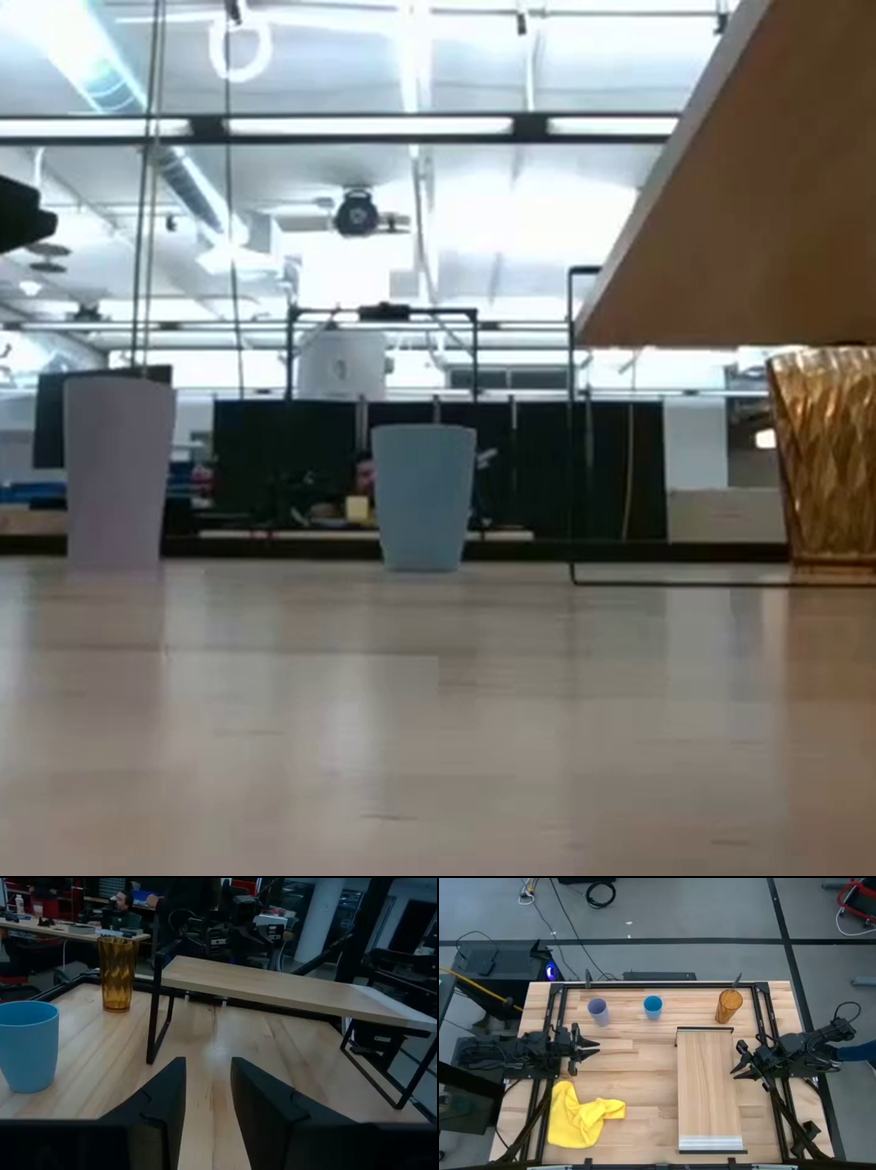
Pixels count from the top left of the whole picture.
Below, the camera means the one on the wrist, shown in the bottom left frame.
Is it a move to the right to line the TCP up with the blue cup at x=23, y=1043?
no
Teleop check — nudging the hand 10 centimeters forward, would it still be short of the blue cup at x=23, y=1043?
yes
